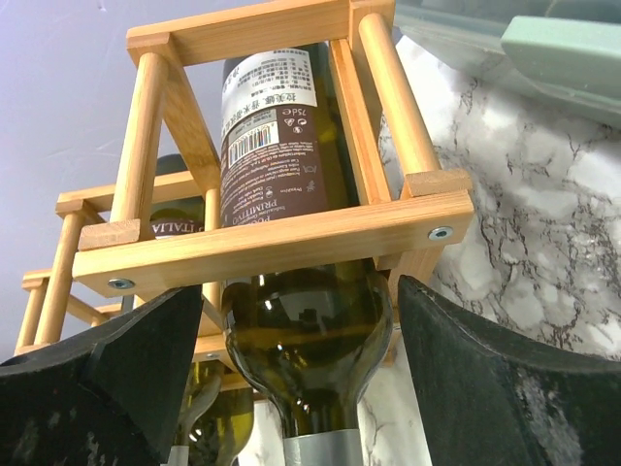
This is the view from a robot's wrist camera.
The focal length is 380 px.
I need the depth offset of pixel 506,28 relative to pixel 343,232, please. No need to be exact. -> 0.04m
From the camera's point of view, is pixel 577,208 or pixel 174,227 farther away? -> pixel 174,227
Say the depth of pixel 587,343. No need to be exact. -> 0.21m
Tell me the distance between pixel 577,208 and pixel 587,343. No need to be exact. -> 0.08m
